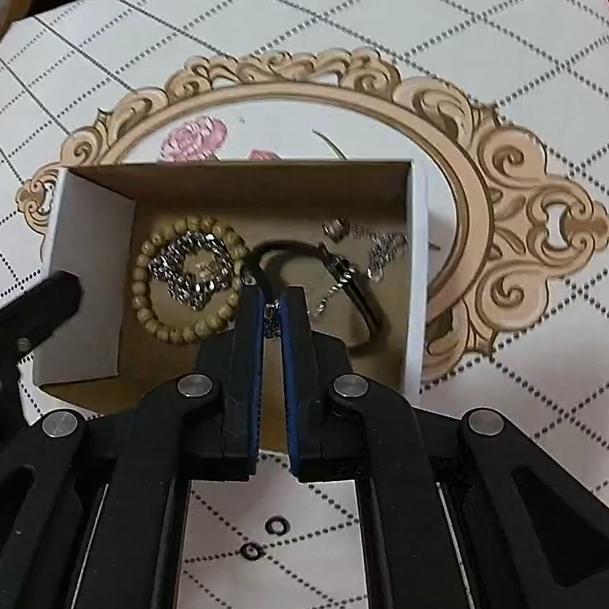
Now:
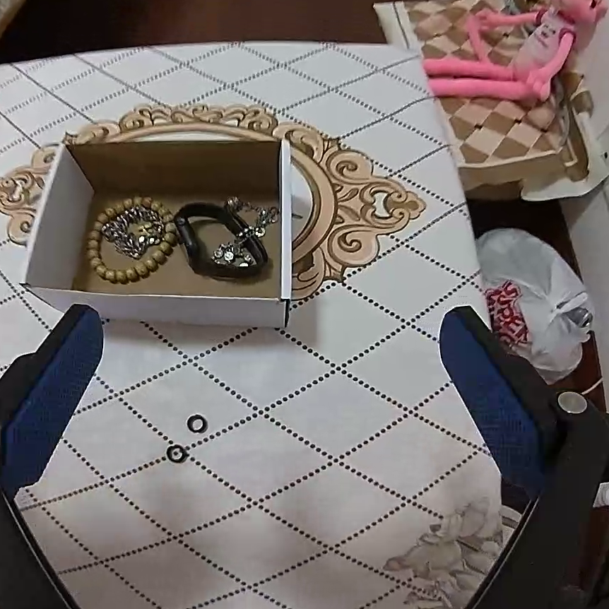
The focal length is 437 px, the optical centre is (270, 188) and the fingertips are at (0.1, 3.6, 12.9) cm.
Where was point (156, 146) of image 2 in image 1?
[211, 165]
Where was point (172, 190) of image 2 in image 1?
[243, 203]
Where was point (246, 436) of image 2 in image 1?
[338, 543]
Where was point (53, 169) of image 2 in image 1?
[59, 200]
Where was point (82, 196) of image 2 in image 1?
[114, 221]
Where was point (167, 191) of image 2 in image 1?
[236, 205]
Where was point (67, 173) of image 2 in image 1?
[82, 201]
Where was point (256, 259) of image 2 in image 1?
[366, 330]
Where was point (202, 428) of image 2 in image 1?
[283, 530]
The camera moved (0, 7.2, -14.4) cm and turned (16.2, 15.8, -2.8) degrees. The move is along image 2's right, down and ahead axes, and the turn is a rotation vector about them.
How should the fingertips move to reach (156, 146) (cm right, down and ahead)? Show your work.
Same point in image 1: (211, 165)
Lens distortion: small
With the camera's turn undone = (211, 165) rotated by (-16.2, -15.8, 2.8) degrees = (74, 288)
Shift in y = 288 - 146 = 142 px
Pixels from centre = 288 - 188 = 100 px
Depth = (focal length × move down - pixels from centre × move ahead) / shift = (437 × 7.2 - 100 × (-14.4)) / 142 = (3146.4 - (-1440)) / 142 = 4586.4 / 142 = 32.3 cm
Right of the camera ≈ -8.6 cm
Down from the camera ≈ -3.2 cm
From the fingertips = (right, down, depth) - fingertips = (-8.6, -3.2, 32.3) - (0.1, 3.6, 12.9) = (-8.7, -6.8, 19.4) cm
Would the fingertips close on that exact spot? no
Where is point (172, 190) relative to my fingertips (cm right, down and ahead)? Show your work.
Same point in image 1: (243, 203)
Lens distortion: small
With the camera's turn undone = (243, 203) rotated by (-16.2, -15.8, 2.8) degrees = (107, 332)
Shift in y = 332 - 190 = 142 px
Pixels from centre = 332 - 188 = 144 px
Depth = (focal length × move down - pixels from centre × move ahead) / shift = (437 × 7.2 - 144 × (-14.4)) / 142 = (3146.4 - (-2073.6)) / 142 = 5220 / 142 = 36.8 cm
Right of the camera ≈ -8.4 cm
Down from the camera ≈ 0.2 cm
From the fingertips = (right, down, depth) - fingertips = (-8.4, 0.2, 36.8) - (0.1, 3.6, 12.9) = (-8.5, -3.4, 23.9) cm
Would the fingertips close on that exact spot? no
